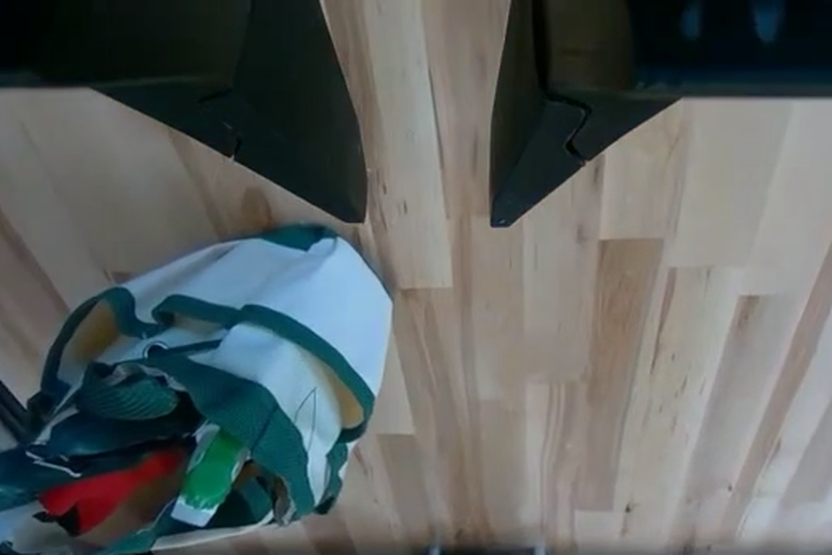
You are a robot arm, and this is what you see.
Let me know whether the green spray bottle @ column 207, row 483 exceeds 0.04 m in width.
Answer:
no
